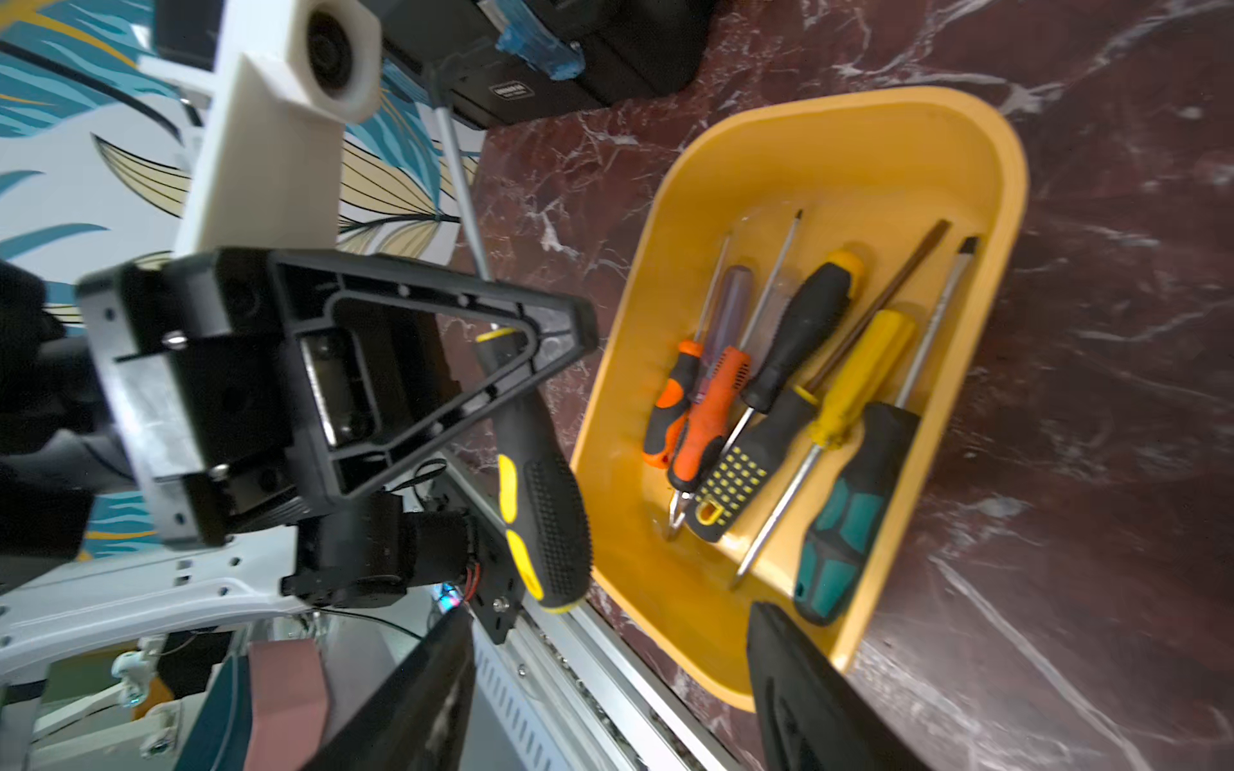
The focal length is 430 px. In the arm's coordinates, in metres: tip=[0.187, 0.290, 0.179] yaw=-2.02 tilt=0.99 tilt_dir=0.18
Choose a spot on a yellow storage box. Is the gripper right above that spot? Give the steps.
Yellow storage box: at (1010, 172)
Where the gripper would land: (818, 569)
Offset right in the image ≈ 0.089 m
Offset up in the image ≈ 0.125 m
Image right, in the arm's axes = (cos(yaw), sin(yaw)) = (cos(-2.02), sin(-2.02)) = (-0.434, -0.901)
Image up, in the arm's axes = (-sin(yaw), cos(yaw)) = (0.901, -0.434)
Move = offset right * image right + offset up * image up = 0.089 * (-0.434, -0.901) + 0.125 * (0.901, -0.434) = (0.074, -0.134) m
Goal = tip + move = (0.187, 0.290) + (0.074, -0.134) = (0.261, 0.156) m
Length of the move = sqrt(0.074^2 + (-0.134)^2) = 0.153 m
Lined up (within 0.02 m)? 0.153 >= 0.02, so no
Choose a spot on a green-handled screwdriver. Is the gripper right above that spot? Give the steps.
Green-handled screwdriver: at (849, 527)
Where the gripper would land: (818, 569)
Offset right in the image ≈ 0.015 m
Offset up in the image ≈ 0.017 m
Image right, in the arm's axes = (cos(yaw), sin(yaw)) = (cos(-2.02), sin(-2.02)) = (-0.434, -0.901)
Image up, in the arm's axes = (-sin(yaw), cos(yaw)) = (0.901, -0.434)
Move = offset right * image right + offset up * image up = 0.015 * (-0.434, -0.901) + 0.017 * (0.901, -0.434) = (0.009, -0.021) m
Goal = tip + move = (0.187, 0.290) + (0.009, -0.021) = (0.196, 0.269) m
Length of the move = sqrt(0.009^2 + (-0.021)^2) = 0.023 m
Lined up (within 0.02 m)? 0.023 >= 0.02, so no
